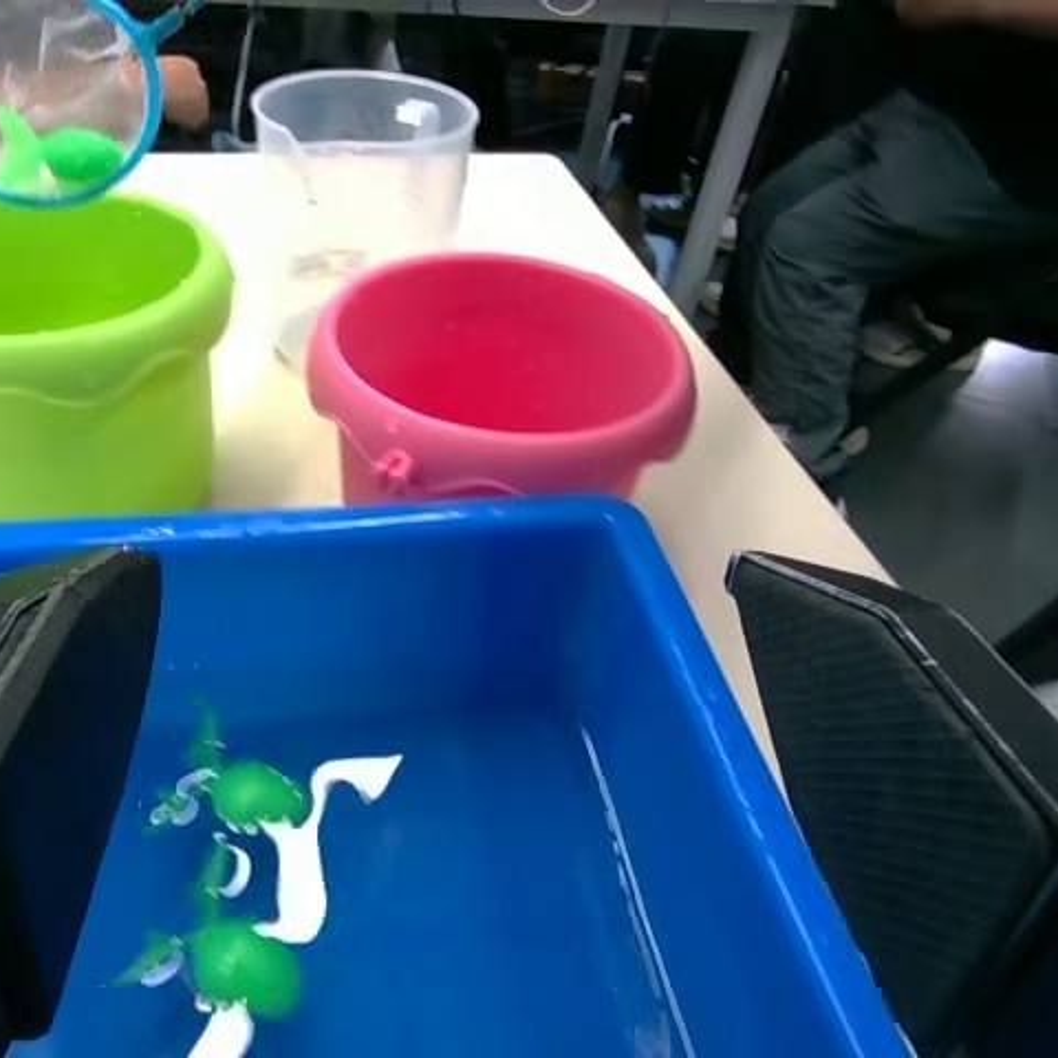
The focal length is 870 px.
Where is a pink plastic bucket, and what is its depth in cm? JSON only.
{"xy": [470, 373], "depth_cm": 30.5}
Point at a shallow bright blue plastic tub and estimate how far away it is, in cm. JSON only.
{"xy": [578, 876], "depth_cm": 20.3}
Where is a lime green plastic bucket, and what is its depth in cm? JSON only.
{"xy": [49, 336], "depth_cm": 22.5}
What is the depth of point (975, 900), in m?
0.06
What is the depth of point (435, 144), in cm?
32.1
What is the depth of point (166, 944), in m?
0.18
